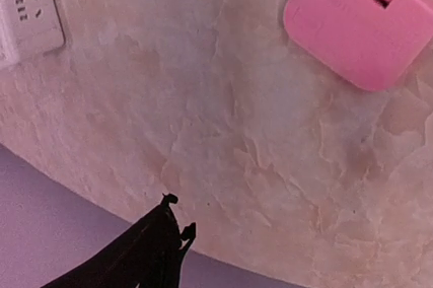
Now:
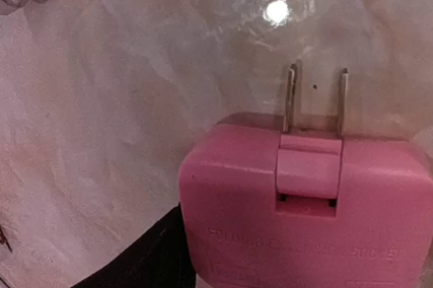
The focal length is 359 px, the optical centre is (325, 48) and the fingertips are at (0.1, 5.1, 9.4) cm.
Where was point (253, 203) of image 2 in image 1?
out of view
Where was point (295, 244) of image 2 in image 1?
[356, 13]
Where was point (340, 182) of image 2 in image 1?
out of view
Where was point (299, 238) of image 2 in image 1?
[360, 11]
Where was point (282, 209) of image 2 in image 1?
out of view
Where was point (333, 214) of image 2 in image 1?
[384, 8]
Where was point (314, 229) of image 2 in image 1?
[371, 10]
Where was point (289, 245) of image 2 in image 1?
[353, 12]
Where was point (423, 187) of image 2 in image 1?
[431, 18]
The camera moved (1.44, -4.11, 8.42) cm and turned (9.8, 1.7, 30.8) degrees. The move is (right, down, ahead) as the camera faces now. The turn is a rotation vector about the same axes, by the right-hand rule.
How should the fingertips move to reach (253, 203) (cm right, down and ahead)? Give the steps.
Match in image 1: out of view, so can't triangulate
Depth ≈ 7.9 cm
Right of the camera ≈ -1.7 cm
Down from the camera ≈ 3.7 cm
From the fingertips = (right, down, depth) − fingertips = (-1.7, 3.7, 7.9) − (0.1, 5.1, 9.4) = (-1.8, -1.4, -1.5) cm
Would closing now pinch that exact spot? no
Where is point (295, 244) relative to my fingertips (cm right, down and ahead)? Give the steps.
Match in image 1: (356, 13)
Lens distortion: too large to triangulate
Depth ≈ 8.1 cm
Right of the camera ≈ -0.8 cm
Down from the camera ≈ 4.9 cm
From the fingertips = (right, down, depth) − fingertips = (-0.8, 4.9, 8.1) − (0.1, 5.1, 9.4) = (-0.9, -0.2, -1.3) cm
Would closing now pinch that exact spot? yes
